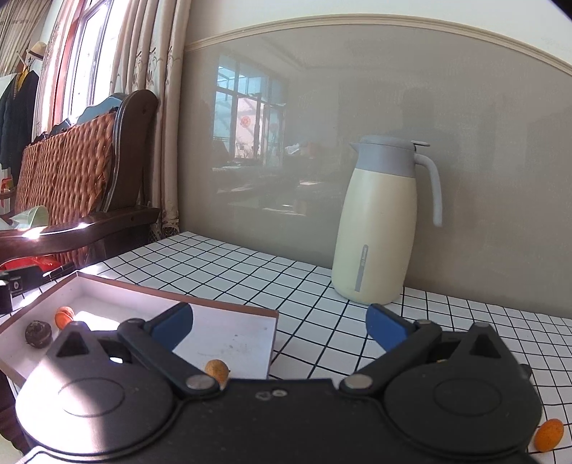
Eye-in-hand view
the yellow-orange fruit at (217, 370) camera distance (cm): 23
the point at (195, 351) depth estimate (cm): 28
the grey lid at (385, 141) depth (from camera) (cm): 36
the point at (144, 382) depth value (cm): 5
